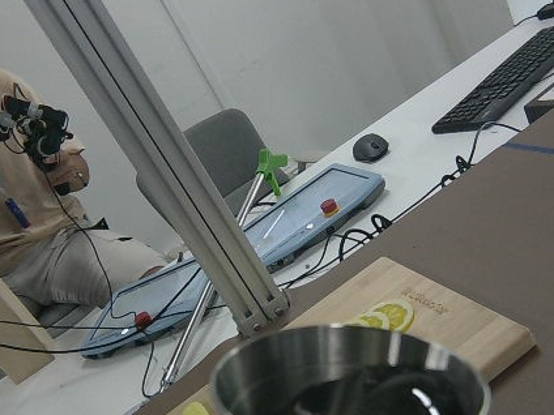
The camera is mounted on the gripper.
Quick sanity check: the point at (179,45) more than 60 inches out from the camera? Yes
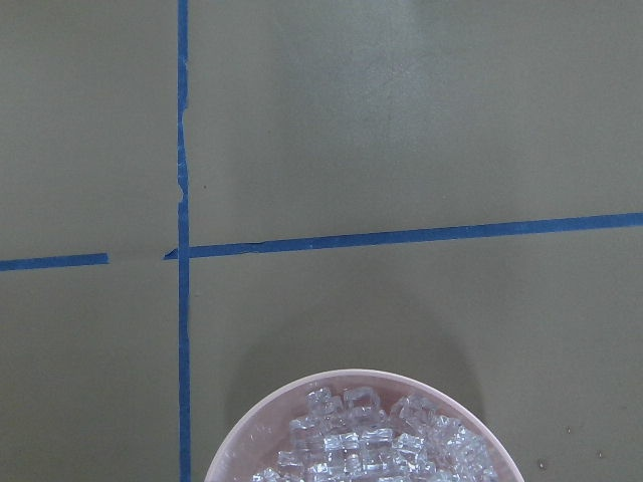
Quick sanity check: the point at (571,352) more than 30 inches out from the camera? No
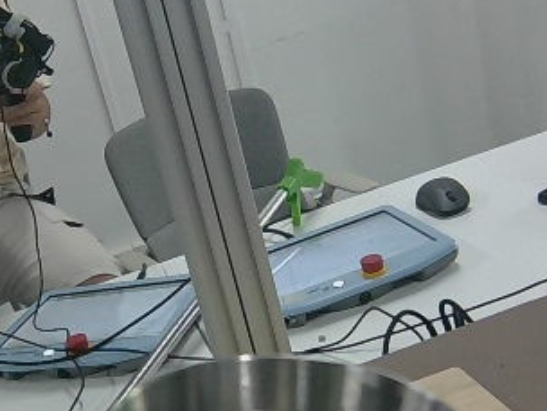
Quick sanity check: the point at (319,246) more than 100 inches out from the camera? No
